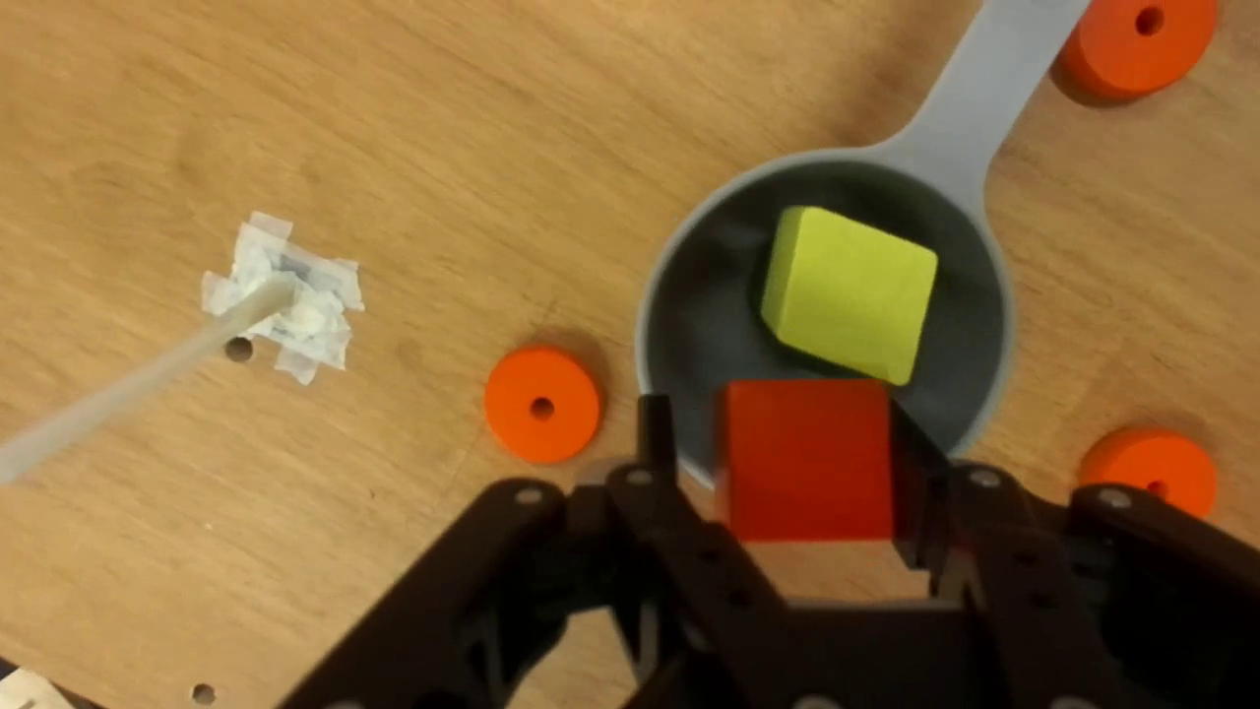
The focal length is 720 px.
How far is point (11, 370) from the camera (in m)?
0.236
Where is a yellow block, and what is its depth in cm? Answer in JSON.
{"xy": [856, 296], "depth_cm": 15.9}
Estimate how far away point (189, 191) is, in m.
0.220
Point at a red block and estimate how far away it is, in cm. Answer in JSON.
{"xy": [807, 463], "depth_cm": 15.2}
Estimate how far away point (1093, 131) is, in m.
0.207
